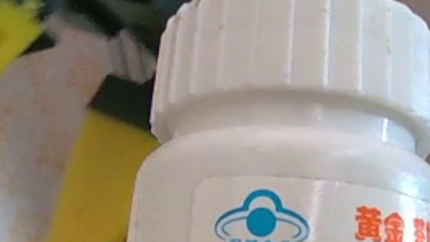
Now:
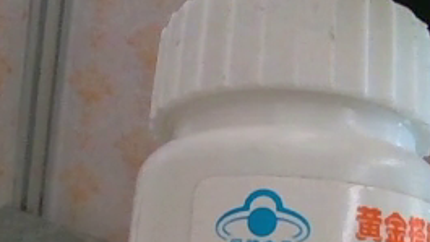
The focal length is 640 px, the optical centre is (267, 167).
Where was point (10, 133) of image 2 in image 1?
hidden
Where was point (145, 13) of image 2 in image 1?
out of view
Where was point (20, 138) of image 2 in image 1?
hidden
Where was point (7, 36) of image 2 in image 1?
[87, 40]
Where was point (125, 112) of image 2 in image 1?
hidden
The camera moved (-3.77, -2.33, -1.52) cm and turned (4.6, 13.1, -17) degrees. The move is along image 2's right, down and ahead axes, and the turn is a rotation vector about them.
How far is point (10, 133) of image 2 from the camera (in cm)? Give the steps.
Match in image 1: hidden, so can't triangulate
Depth by eye ≈ 74.9 cm
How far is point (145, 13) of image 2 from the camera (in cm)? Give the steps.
Match in image 1: out of view, so can't triangulate
Depth by eye ≈ 70.7 cm
